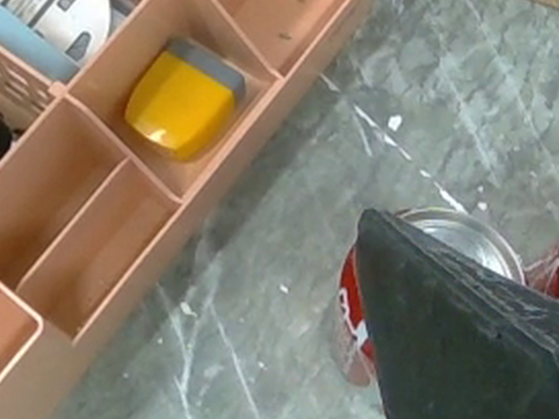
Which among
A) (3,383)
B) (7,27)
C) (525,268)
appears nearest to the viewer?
(3,383)

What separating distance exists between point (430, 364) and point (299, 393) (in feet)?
0.901

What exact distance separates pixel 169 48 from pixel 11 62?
0.079m

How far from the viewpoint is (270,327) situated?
0.398 meters

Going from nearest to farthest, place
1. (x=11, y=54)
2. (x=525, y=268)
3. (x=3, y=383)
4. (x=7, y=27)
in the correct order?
(x=3, y=383), (x=11, y=54), (x=7, y=27), (x=525, y=268)

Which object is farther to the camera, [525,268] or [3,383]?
[525,268]

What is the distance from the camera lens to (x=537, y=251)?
1.341 ft

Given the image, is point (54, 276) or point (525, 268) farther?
point (525, 268)

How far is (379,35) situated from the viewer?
0.448 meters

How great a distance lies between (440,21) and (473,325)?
37.0 cm

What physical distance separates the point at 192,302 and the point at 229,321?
20mm

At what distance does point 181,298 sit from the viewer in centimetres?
40.2

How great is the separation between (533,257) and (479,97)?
8.7cm

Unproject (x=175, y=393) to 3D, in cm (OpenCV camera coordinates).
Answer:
(-5.0, 8.7, 38.8)

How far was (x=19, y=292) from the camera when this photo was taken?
34.3cm

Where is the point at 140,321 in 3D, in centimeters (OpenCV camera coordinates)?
(-6.9, 5.5, 39.9)

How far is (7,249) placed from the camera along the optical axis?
1.221 ft

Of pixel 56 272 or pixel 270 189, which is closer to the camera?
pixel 56 272

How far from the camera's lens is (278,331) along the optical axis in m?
0.397

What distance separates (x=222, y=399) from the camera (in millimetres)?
387

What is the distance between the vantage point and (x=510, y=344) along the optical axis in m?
0.096

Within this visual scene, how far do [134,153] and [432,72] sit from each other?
0.165m

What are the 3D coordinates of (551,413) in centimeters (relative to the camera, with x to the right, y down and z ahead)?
(2.7, 2.0, 8.8)
